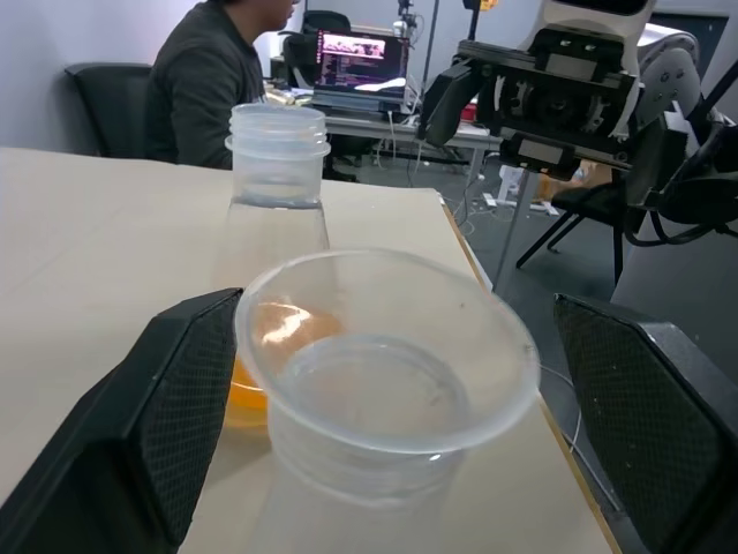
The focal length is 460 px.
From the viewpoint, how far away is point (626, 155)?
0.646 ft

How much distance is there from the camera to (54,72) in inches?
31.64

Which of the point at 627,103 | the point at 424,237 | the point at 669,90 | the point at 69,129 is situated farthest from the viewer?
the point at 69,129

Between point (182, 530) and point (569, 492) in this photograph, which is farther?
point (569, 492)

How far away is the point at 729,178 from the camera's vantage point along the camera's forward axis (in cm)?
30.8

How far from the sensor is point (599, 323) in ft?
0.28

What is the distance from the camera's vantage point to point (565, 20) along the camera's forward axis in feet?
0.64

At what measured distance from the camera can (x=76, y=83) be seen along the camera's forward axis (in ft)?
2.74

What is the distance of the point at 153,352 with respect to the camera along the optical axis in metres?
0.07

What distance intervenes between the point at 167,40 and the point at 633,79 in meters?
0.88

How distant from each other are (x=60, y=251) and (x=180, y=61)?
22.92 inches

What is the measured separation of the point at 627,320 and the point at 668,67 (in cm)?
26.2

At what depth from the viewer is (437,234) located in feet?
1.65

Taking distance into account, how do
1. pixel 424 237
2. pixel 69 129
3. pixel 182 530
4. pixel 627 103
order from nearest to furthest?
pixel 182 530 < pixel 627 103 < pixel 424 237 < pixel 69 129

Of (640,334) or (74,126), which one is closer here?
(640,334)

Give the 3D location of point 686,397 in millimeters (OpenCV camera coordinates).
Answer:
(44, 17, 62)

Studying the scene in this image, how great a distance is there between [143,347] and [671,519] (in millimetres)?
81

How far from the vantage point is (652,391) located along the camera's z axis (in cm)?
6.8

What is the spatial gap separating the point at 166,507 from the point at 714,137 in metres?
0.38

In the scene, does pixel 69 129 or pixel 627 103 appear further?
pixel 69 129

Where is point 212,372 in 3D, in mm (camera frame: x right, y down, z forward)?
(-27, 16, 80)

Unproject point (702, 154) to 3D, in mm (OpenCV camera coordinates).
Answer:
(228, -85, 306)

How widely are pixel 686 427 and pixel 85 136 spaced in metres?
1.05
